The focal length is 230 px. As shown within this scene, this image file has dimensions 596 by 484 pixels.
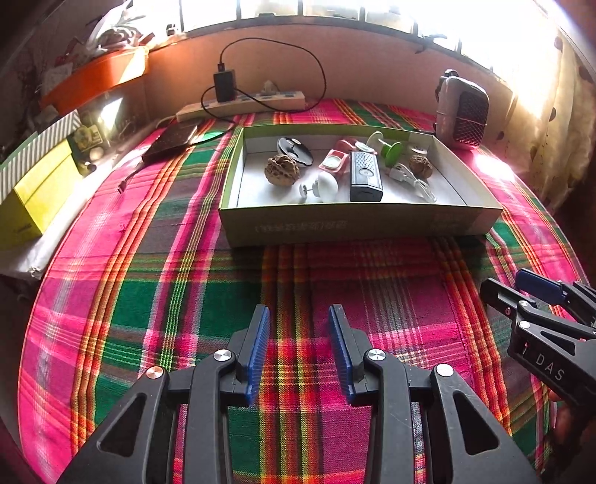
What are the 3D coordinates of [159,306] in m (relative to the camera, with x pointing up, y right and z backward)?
(-0.036, -0.092, -0.130)

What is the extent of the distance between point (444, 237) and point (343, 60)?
0.483 meters

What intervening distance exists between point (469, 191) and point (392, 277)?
0.156 m

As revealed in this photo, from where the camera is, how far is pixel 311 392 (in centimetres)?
10.1

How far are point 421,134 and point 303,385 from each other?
300mm

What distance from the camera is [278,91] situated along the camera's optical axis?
0.434 m

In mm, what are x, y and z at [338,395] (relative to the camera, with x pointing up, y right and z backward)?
(-73, 21, -100)

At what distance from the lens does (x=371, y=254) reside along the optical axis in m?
0.157

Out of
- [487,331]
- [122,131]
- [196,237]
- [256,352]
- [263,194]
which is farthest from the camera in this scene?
[122,131]

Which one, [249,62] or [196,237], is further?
[249,62]

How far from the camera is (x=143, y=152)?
0.288 m

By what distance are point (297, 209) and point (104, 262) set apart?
0.577ft

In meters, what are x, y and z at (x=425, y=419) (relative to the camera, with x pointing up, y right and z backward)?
(-0.059, 0.045, -0.056)

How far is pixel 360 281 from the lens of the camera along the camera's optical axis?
144 millimetres

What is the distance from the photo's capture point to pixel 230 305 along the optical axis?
0.436 ft

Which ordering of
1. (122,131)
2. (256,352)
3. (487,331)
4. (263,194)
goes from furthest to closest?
(122,131)
(263,194)
(487,331)
(256,352)

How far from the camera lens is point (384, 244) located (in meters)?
0.163

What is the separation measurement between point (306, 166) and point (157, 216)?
15.3 cm

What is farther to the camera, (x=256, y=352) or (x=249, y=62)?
(x=249, y=62)

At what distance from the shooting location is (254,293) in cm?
13.8

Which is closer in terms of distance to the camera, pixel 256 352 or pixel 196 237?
pixel 256 352

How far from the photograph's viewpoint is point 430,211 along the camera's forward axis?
14.4cm
